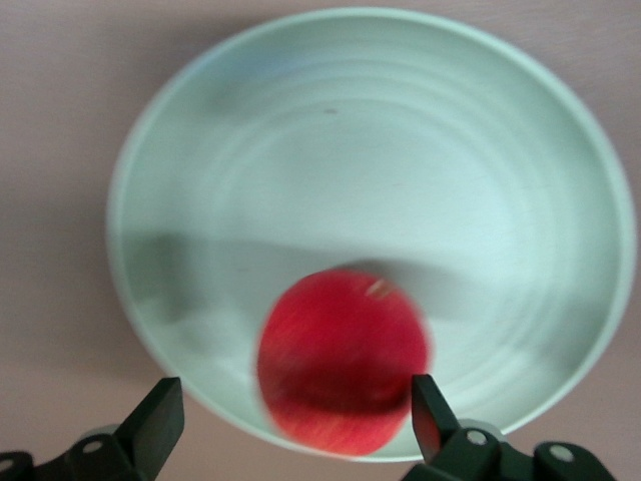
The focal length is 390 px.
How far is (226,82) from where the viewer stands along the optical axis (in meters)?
0.148

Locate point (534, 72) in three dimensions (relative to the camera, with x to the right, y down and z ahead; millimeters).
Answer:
(73, -59, 133)

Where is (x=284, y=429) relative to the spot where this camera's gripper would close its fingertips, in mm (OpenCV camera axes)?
(-5, 19, -2)

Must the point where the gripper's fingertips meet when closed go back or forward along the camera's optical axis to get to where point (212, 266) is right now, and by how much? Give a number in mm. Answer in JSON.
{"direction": "forward", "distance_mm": 30}

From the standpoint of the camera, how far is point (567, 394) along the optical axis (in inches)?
8.17

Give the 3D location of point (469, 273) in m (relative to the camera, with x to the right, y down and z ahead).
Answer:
(0.067, 0.014, 0.178)

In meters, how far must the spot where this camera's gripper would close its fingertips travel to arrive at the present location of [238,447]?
0.137

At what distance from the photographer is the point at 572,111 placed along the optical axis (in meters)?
0.138

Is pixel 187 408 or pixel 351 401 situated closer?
pixel 351 401

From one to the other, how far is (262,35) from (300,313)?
104 millimetres

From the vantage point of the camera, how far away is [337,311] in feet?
0.504

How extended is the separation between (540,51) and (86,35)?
18.3 cm

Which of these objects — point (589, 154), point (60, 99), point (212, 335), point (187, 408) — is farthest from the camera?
point (187, 408)

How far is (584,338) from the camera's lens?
165 mm

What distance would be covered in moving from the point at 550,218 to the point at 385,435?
4.33 inches

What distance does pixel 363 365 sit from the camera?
0.151 m

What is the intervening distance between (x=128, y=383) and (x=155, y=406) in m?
0.150

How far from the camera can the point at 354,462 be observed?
0.254 m

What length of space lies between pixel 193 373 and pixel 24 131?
0.149m

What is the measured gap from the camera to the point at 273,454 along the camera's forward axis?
0.262 metres

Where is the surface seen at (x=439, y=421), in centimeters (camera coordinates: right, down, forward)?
(3.5, 5.4, 11.5)

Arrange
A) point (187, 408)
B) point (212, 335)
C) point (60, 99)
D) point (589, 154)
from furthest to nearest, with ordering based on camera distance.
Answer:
1. point (187, 408)
2. point (212, 335)
3. point (60, 99)
4. point (589, 154)

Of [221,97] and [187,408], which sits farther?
[187,408]

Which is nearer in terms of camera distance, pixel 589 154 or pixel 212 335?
pixel 589 154

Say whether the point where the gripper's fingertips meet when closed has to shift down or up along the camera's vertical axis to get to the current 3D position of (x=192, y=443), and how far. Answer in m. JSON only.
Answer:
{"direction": "down", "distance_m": 0.081}

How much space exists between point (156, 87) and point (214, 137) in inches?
1.43

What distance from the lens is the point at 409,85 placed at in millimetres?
144
